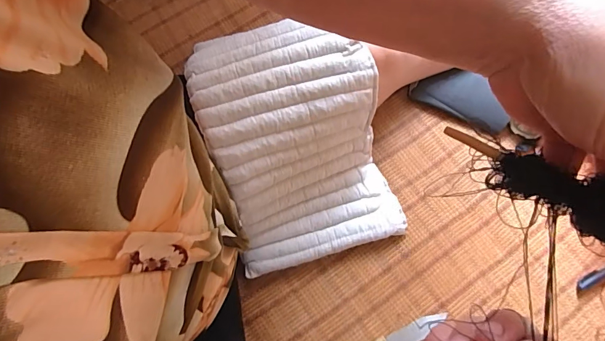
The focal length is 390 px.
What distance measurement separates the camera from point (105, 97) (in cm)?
21.4

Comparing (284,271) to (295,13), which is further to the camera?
(284,271)

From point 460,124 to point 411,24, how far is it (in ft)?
1.418

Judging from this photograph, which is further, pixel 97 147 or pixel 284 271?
pixel 284 271

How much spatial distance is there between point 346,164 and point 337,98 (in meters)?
0.108

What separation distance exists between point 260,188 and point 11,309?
301mm

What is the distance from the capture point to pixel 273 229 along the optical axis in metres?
0.523

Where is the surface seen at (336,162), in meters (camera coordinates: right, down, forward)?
(0.045, -0.011, 0.514)

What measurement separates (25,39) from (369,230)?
43.9 cm

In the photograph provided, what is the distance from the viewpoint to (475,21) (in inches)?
6.88

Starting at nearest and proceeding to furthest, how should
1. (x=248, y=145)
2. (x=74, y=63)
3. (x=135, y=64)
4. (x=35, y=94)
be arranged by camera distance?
1. (x=35, y=94)
2. (x=74, y=63)
3. (x=135, y=64)
4. (x=248, y=145)

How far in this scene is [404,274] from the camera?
0.537 metres

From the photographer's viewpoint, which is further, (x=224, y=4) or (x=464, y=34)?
(x=224, y=4)

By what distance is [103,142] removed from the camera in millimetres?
216

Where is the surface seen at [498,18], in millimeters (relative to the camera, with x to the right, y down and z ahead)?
(86, -67, 167)

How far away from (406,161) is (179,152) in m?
0.379

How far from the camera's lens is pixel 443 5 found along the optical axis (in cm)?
17.9

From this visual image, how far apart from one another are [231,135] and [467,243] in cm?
36.0

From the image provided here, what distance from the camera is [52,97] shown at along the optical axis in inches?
7.29

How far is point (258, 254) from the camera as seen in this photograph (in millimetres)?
520

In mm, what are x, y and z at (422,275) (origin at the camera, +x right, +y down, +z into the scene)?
(164, 142, 537)

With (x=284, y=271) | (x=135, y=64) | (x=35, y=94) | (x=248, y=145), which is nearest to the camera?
(x=35, y=94)

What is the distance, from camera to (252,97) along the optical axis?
1.428 feet
